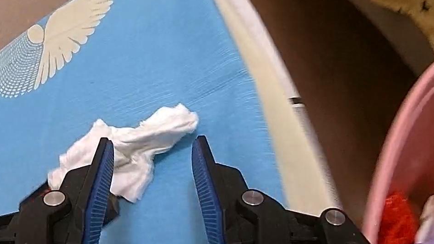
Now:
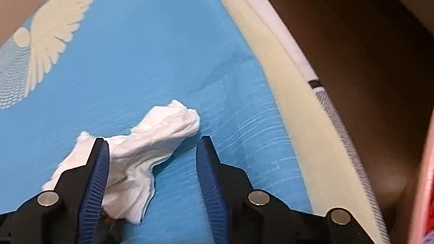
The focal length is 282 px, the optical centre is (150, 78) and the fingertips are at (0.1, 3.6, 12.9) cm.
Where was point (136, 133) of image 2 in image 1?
[143, 126]
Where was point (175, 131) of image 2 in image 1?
[177, 126]
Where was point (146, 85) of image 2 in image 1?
[153, 88]
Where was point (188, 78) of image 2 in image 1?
[191, 86]
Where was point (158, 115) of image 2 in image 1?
[164, 113]
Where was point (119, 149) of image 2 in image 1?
[127, 136]
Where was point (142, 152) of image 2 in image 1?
[146, 140]
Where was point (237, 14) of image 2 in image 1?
[239, 38]
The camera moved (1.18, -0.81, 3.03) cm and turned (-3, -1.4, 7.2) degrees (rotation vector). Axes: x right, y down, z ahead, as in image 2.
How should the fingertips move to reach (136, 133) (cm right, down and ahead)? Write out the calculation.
Same point in image 1: (143, 126)
Lens distortion: small
With the camera's turn undone = (143, 126) rotated by (3, 1.4, -7.2) degrees = (155, 111)
Shift in y = 111 - 133 = -22 px
Pixels from centre = 111 - 78 = 33 px
Depth = (focal length * move down - pixels from centre * move ahead) / shift = (282 * (-0.81) - 33 * 3.03) / (-22) = (-228.42 - 99.99) / (-22) = -328.41 / (-22) = 14.9 cm
Right of the camera = (x - centre x) * depth / focal length = (136 - 150) * 14.9 / 282 = -0.7 cm
Down from the camera = (y - centre y) * depth / focal length = (133 - 78) * 14.9 / 282 = 2.9 cm
From the fingertips = (right, down, depth) - fingertips = (-0.7, 2.9, 14.9) - (0.1, 3.6, 12.9) = (-0.8, -0.7, 2.0) cm
If I closed now, would that point be between the fingertips? no
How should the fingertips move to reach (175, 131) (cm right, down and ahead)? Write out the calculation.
Same point in image 1: (177, 126)
Lens distortion: small
With the camera's turn undone = (177, 126) rotated by (3, 1.4, -7.2) degrees = (189, 107)
Shift in y = 107 - 131 = -24 px
Pixels from centre = 107 - 78 = 29 px
Depth = (focal length * move down - pixels from centre * move ahead) / shift = (282 * (-0.81) - 29 * 3.03) / (-24) = (-228.42 - 87.87) / (-24) = -316.29 / (-24) = 13.2 cm
Right of the camera = (x - centre x) * depth / focal length = (175 - 150) * 13.2 / 282 = 1.2 cm
Down from the camera = (y - centre y) * depth / focal length = (131 - 78) * 13.2 / 282 = 2.5 cm
From the fingertips = (right, down, depth) - fingertips = (1.2, 2.5, 13.2) - (0.1, 3.6, 12.9) = (1.1, -1.1, 0.3) cm
If I closed now, would that point be between the fingertips? maybe
